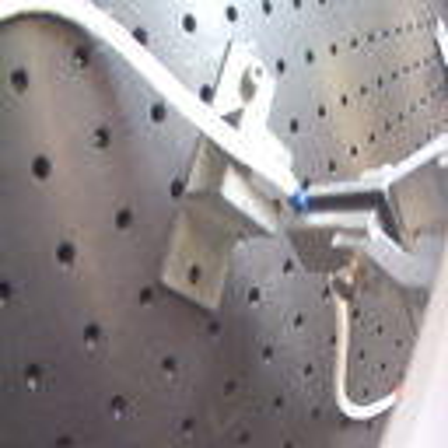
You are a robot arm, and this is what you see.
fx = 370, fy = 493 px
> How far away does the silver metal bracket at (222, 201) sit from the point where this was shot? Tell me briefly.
It's about 0.132 m away.
